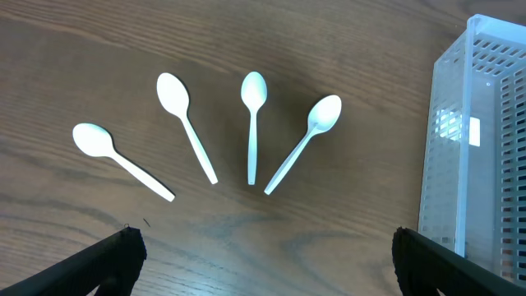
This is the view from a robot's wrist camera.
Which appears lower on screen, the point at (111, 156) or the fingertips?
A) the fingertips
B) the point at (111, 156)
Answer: A)
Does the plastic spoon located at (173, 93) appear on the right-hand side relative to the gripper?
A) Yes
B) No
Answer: B)
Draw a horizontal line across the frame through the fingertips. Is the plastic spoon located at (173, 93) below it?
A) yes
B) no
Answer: B)
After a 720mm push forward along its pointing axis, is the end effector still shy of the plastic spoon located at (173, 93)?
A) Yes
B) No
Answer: B)
